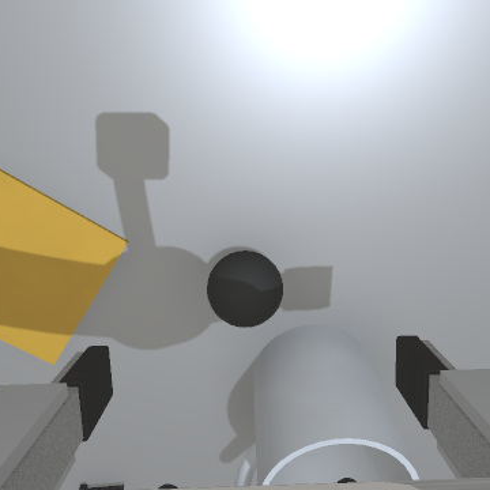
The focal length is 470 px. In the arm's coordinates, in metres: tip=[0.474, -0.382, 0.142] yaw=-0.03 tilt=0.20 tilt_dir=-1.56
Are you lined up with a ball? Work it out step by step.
Ball: at (245, 289)
Going straight down, the gripper lands at: (249, 271)
Offset right in the picture ≈ -0.002 m
Offset up in the picture ≈ -0.007 m
Picture right, in the arm's axes = (cos(yaw), sin(yaw)) = (cos(-0.03), sin(-0.03)) = (1.000, -0.030)
Picture up, in the arm's axes = (-sin(yaw), cos(yaw)) = (0.030, 1.000)
Move = offset right * picture right + offset up * picture up = -0.002 * (1.000, -0.030) + (-0.007) * (0.030, 1.000) = (-0.002, -0.007) m
New position = tip + move = (0.474, -0.382) + (-0.002, -0.007) = (0.472, -0.389) m
Distance to move = sqrt((-0.002)^2 + (-0.007)^2) = 0.007 m
Lined up (within 0.02 m)? 0.007 < 0.02, so yes
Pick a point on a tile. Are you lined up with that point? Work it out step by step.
Tile: at (8, 257)
Going straight down, the gripper lands at: (249, 271)
Offset right in the picture ≈ -0.139 m
Offset up in the picture ≈ 0.000 m
Picture right, in the arm's axes = (cos(yaw), sin(yaw)) = (cos(-0.03), sin(-0.03)) = (1.000, -0.030)
Picture up, in the arm's axes = (-sin(yaw), cos(yaw)) = (0.030, 1.000)
Move = offset right * picture right + offset up * picture up = -0.139 * (1.000, -0.030) + 0.000 * (0.030, 1.000) = (-0.139, 0.004) m
New position = tip + move = (0.474, -0.382) + (-0.139, 0.004) = (0.335, -0.378) m
Distance to move = sqrt((-0.139)^2 + 0.004^2) = 0.139 m
Lined up (within 0.02 m)? 0.139 >= 0.02, so no
